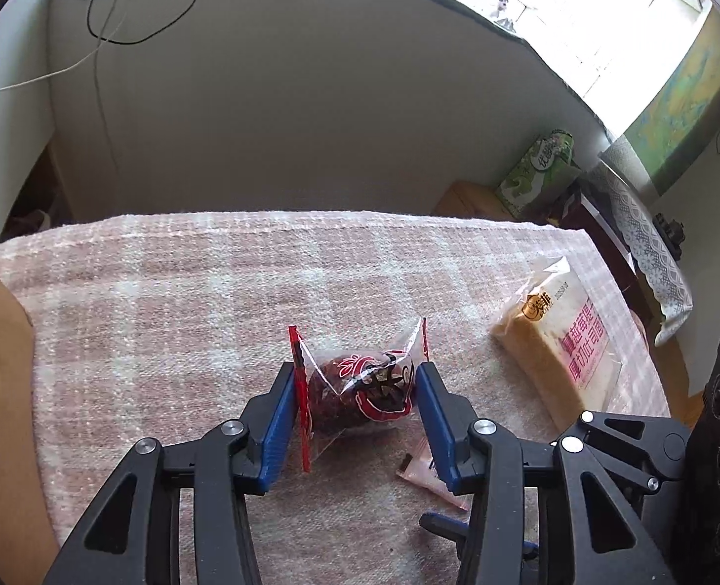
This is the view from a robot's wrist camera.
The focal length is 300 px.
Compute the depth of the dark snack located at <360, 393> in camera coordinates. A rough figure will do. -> roughly 4 inches
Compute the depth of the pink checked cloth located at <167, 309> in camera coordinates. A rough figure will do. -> roughly 5 inches
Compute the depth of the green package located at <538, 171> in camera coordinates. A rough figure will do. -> roughly 27 inches
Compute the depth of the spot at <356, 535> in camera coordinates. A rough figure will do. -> roughly 4 inches
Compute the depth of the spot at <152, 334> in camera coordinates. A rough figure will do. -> roughly 4 inches
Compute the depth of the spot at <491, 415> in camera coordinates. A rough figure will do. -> roughly 6 inches
